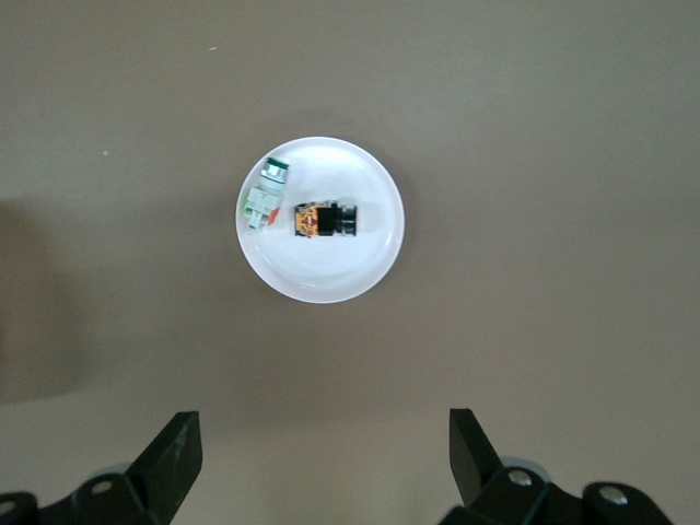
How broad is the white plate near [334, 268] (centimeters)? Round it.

Just about 18 centimeters.

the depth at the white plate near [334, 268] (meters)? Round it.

Looks like 0.49 meters.

